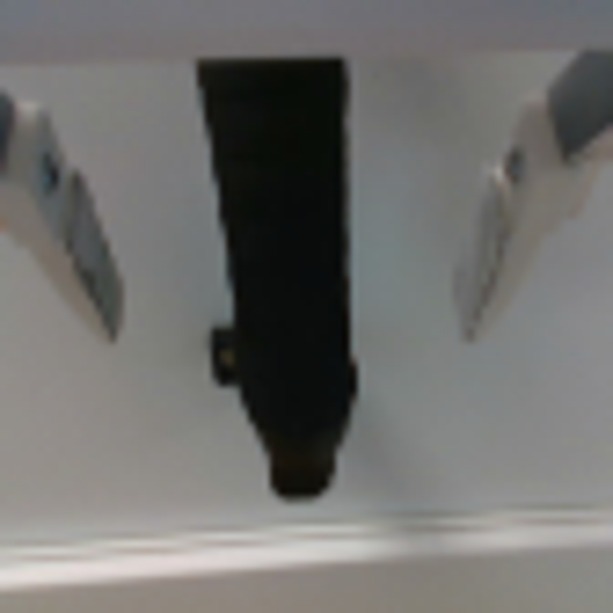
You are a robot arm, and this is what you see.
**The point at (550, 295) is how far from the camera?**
approximately 32.1 centimetres

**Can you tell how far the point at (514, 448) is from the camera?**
approximately 36.5 centimetres

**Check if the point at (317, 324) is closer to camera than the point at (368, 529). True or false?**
true

